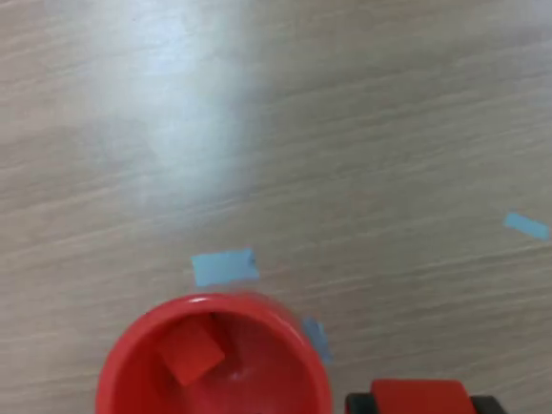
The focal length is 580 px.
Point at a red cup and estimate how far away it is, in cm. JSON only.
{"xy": [216, 376], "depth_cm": 30.4}
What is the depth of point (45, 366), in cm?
31.1
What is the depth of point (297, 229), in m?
0.307
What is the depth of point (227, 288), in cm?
30.9
